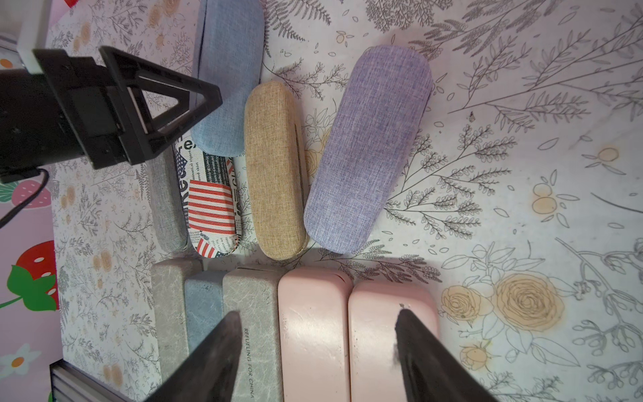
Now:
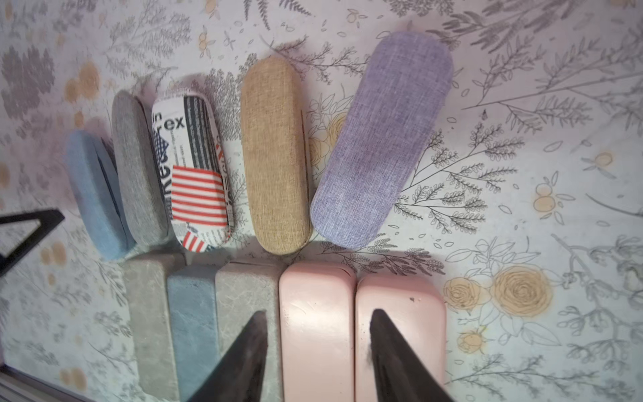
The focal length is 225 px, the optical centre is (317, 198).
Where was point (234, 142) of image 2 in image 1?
[243, 158]
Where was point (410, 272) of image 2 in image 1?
[406, 279]
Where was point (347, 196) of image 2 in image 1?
[334, 202]
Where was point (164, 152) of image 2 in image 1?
[183, 168]
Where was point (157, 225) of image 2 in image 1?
[178, 234]
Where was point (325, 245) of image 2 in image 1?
[323, 252]
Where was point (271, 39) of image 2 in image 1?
[272, 65]
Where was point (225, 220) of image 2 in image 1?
[233, 229]
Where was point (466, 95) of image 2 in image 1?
[452, 99]
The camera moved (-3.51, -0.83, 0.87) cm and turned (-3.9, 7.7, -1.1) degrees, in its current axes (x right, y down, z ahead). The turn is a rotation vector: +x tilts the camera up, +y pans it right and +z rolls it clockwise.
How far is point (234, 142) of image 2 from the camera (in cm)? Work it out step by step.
Match in image 1: (243, 158)
Lens distortion: small
Corrected for the turn = (243, 158) rotated by (3.9, -7.7, 1.1) degrees = (207, 137)
Disparity in x = 207 − 234 = -27 px
Pixels from centre = 207 − 317 = -110 px
Depth = (focal length × move right − pixels from centre × move ahead) ÷ disparity = (225 × (-3.51) − (-110) × 0.87) ÷ (-27) = (-789.75 − (-95.7)) ÷ (-27) = -694.05 ÷ (-27) = 25.7 cm
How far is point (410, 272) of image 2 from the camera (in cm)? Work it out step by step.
Match in image 1: (406, 279)
Lens distortion: small
Corrected for the turn = (406, 279) rotated by (3.9, -7.7, 1.1) degrees = (370, 260)
Disparity in x = 370 − 410 = -40 px
Pixels from centre = 370 − 317 = 53 px
Depth = (focal length × move right − pixels from centre × move ahead) ÷ disparity = (225 × (-3.51) − 53 × 0.87) ÷ (-40) = (-789.75 − 46.11) ÷ (-40) = -835.86 ÷ (-40) = 20.9 cm
